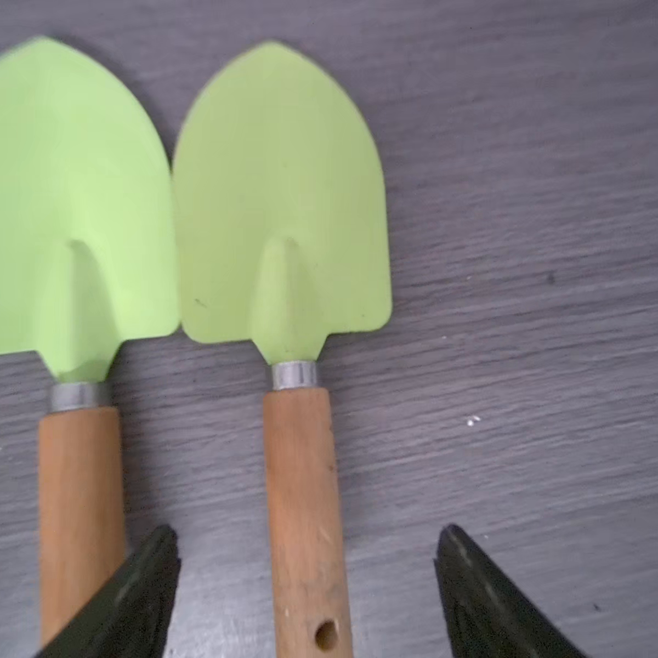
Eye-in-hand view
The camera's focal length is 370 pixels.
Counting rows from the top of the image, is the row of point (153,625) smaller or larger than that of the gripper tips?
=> larger
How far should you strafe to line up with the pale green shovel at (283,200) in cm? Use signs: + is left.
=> 1.3
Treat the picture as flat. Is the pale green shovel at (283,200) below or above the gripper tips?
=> above
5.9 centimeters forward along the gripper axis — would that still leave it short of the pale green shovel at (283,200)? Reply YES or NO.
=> YES
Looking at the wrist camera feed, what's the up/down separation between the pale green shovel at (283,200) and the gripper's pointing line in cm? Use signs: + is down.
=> -6.8
